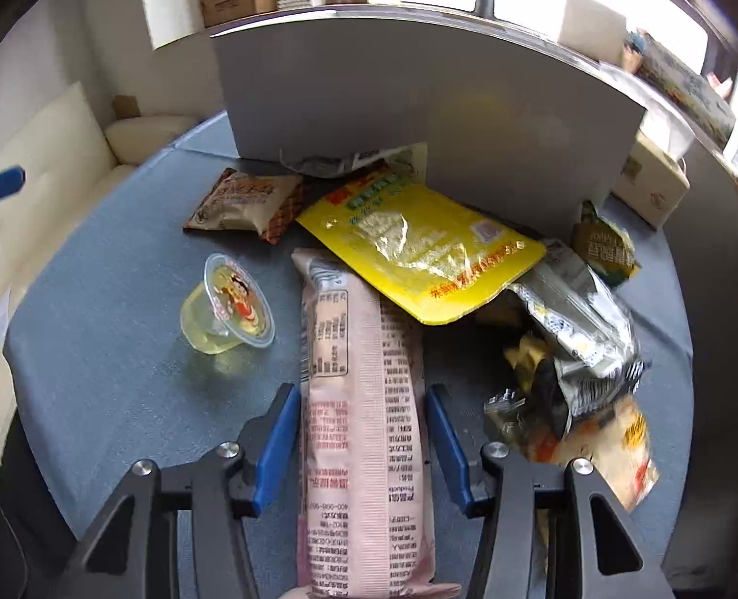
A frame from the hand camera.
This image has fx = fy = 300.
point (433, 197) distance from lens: 160mm
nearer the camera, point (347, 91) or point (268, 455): point (268, 455)
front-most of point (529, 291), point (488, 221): point (529, 291)
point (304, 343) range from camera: 134mm
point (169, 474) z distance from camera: 60mm
